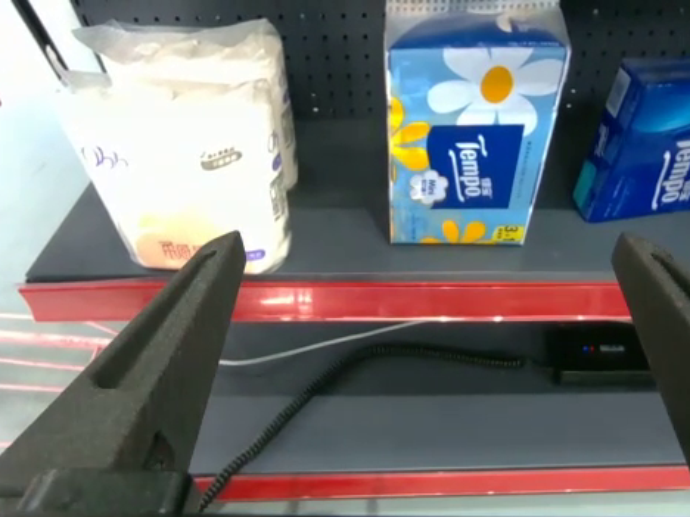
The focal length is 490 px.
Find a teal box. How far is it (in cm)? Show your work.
Position in the image: (476, 64)
Endpoints: (388, 128), (553, 125)
Span in the image = √((553 − 388)² + (128 − 125)²) = 165 px
True span ≈ 13.1 cm
Depth = focal length × true span / span in the image = 490 × 13.1 / 165 = 38.9 cm
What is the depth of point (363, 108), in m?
0.631
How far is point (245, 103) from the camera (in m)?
0.374
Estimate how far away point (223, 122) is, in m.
0.370
